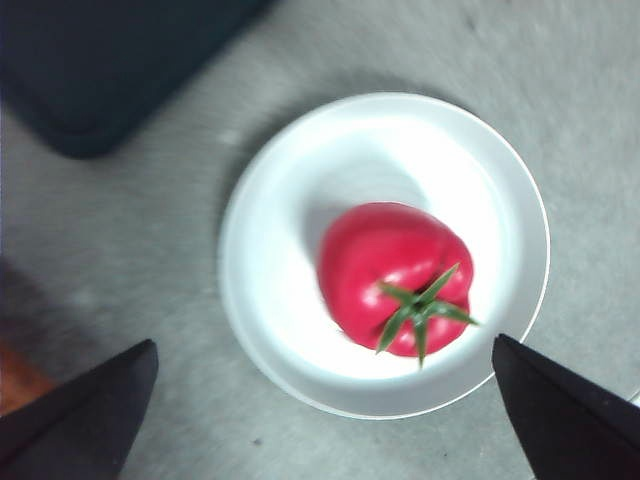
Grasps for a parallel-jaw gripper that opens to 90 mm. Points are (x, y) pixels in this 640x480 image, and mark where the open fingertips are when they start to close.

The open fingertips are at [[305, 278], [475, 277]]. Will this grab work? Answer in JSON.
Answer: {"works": true}

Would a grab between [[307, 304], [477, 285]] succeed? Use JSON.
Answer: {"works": true}

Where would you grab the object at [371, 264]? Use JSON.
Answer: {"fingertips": [[323, 325], [467, 227]]}

